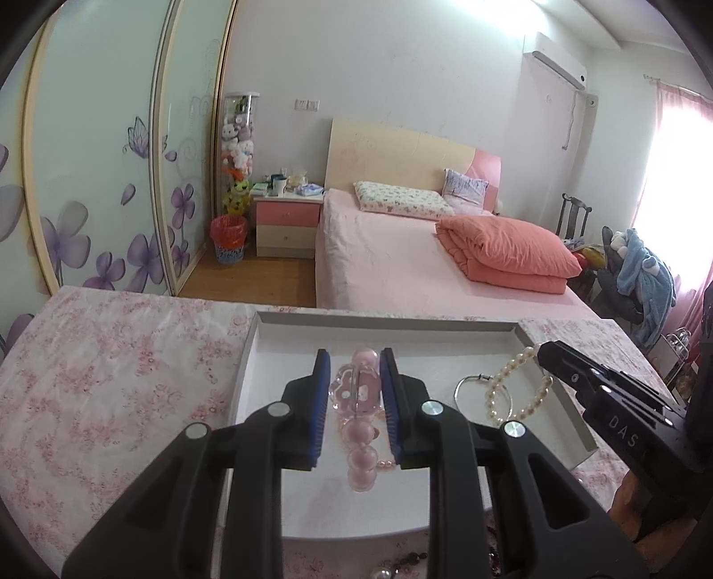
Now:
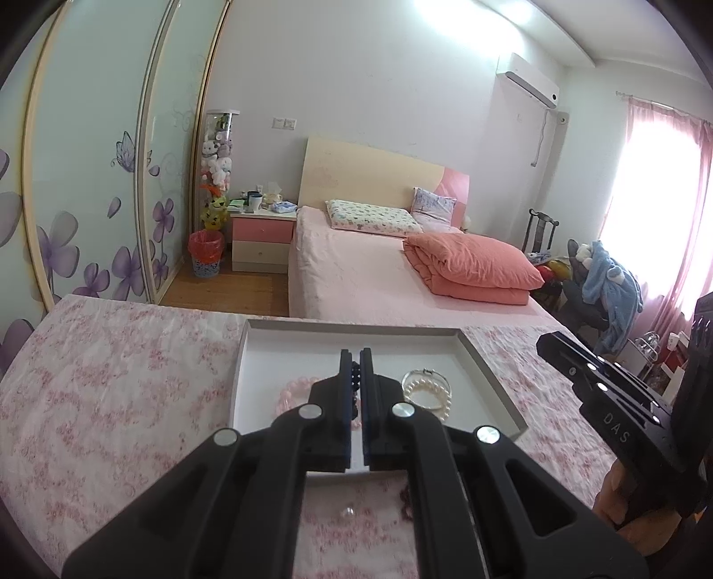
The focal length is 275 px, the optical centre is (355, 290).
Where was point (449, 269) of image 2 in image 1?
[487, 254]
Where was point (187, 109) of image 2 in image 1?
[204, 93]
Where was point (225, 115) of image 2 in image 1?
[244, 97]
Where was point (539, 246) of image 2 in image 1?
[573, 233]
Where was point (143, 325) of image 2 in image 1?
[136, 320]
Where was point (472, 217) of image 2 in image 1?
[504, 201]
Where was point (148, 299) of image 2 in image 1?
[168, 287]
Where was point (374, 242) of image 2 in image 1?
[405, 225]
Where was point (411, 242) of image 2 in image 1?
[445, 225]
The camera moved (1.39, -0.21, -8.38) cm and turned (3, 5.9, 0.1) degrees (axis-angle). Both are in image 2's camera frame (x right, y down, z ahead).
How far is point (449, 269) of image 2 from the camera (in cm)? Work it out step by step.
Same point in image 1: (487, 254)
Lens distortion: too large to triangulate
Estimated depth ≈ 118.7 cm
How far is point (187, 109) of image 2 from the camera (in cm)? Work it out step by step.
Same point in image 1: (204, 93)
Lens distortion: too large to triangulate
Estimated depth ≈ 129.0 cm
